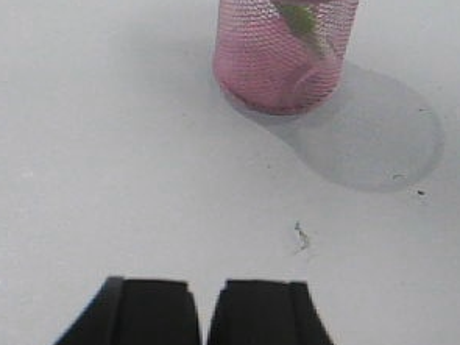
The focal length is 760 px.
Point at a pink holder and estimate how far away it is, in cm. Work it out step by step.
Location: (281, 72)
Opposite edges: (220, 3), (357, 3)
Apparent size = 357 - 220 = 137 px
Real size ≈ 7.3 cm
Depth = focal length · real size / apparent size = 760 · 7.3 / 137 = 40.5 cm
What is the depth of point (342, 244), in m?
0.412
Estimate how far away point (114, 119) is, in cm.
45.8
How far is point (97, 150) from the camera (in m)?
0.444
